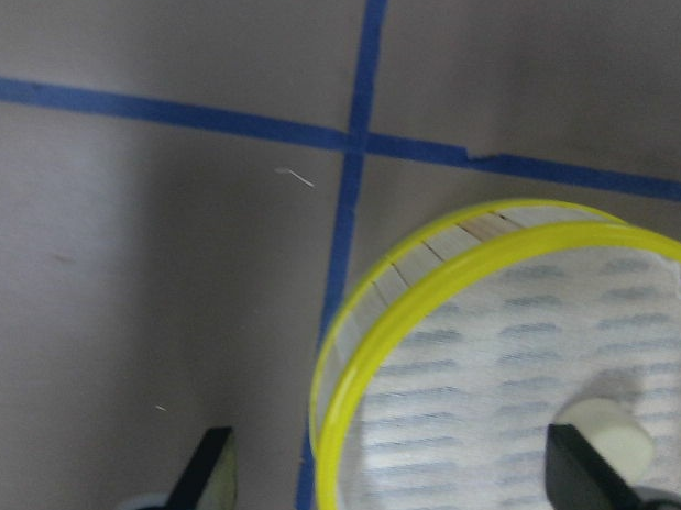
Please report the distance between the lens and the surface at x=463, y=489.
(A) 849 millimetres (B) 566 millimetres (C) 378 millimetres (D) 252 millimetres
(D)
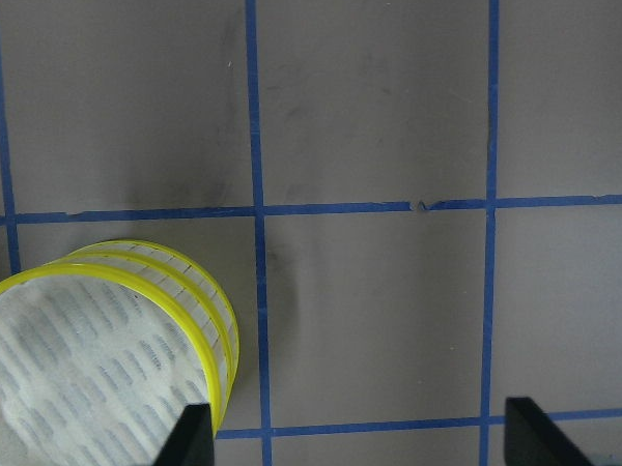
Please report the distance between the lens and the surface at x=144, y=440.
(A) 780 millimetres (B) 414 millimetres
(B)
